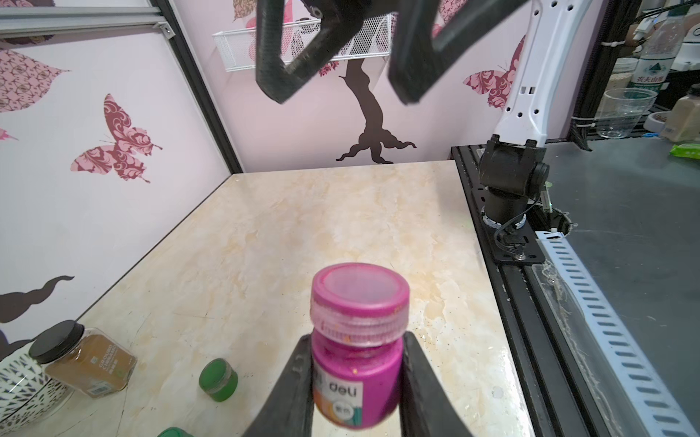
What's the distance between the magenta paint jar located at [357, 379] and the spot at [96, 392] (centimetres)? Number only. 45.0
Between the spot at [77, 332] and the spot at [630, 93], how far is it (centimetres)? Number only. 120.7
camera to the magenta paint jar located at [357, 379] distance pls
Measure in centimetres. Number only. 7.5
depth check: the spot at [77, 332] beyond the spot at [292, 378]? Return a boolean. True
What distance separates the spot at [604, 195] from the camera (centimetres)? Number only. 46.6
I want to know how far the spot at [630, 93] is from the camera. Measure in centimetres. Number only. 63.3
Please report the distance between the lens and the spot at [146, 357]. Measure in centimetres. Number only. 37.4
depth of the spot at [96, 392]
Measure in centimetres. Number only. 33.0
